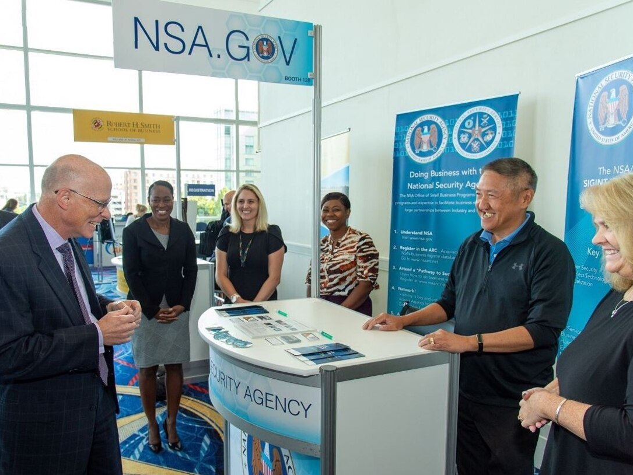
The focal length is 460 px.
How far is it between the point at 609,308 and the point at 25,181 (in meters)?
10.9

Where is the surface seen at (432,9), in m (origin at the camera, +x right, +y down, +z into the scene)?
(0.87, -1.72, 3.45)

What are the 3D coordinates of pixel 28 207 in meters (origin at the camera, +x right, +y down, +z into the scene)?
(-0.98, -0.10, 1.57)

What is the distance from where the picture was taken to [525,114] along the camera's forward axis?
281 cm

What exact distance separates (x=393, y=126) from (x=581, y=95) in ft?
5.82

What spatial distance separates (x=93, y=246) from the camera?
1037 centimetres

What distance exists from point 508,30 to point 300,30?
1349mm

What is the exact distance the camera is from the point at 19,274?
4.53ft

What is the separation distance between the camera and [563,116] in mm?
2585

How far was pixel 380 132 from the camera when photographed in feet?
13.3

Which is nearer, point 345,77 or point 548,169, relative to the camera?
point 548,169

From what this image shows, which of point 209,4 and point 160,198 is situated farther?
point 209,4

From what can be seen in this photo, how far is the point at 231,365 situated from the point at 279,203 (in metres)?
4.67

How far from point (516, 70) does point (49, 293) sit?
2793 millimetres

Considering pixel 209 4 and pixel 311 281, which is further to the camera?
pixel 209 4

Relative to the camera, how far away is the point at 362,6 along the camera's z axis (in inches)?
170

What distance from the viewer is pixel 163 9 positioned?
229 cm

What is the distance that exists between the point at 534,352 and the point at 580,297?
2.62 feet

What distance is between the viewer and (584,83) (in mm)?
2247

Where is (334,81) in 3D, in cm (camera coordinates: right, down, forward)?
(18, -163, 480)

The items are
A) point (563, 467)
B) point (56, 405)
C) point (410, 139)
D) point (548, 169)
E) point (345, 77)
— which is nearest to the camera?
point (563, 467)

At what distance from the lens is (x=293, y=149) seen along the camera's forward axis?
19.1 feet

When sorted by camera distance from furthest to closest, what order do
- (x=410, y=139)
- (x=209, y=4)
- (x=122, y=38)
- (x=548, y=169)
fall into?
1. (x=209, y=4)
2. (x=410, y=139)
3. (x=548, y=169)
4. (x=122, y=38)
